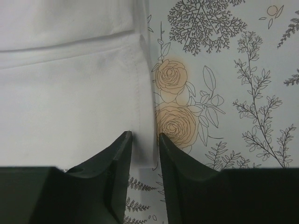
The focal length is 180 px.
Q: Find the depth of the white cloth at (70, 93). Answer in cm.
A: Roughly 16 cm.
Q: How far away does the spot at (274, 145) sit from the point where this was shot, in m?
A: Roughly 0.14 m.
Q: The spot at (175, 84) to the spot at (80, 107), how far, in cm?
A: Roughly 8 cm.
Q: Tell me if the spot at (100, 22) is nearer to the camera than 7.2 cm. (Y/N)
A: N.
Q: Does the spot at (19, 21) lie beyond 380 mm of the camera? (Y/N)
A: N.
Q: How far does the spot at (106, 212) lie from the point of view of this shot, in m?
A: Roughly 0.07 m.
